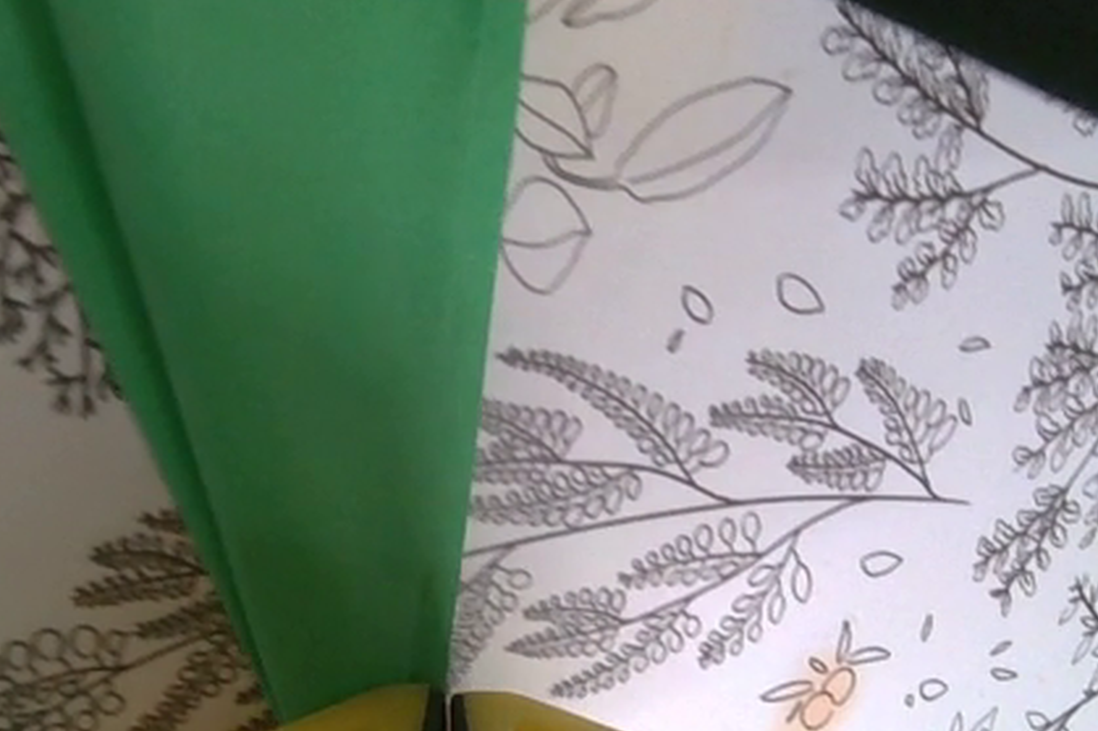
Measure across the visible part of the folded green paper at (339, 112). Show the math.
Physical size ≈ 4.0 cm
Edge pixels: (57, 242), (519, 30)
Size in pixels = √((519 - 57)² + (242 - 30)²) = 508 px
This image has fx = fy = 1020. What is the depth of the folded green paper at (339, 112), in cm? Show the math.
Distance = focal length × physical size / size in pixels = 1020 × 4.0 / 508 = 8.0 cm
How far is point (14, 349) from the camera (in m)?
0.07
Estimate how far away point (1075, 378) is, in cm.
12.7
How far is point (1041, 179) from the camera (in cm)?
11.6
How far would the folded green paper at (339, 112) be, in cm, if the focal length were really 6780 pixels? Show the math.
Distance = focal length × physical size / size in pixels = 6780 × 4.0 / 508 = 53.4 cm
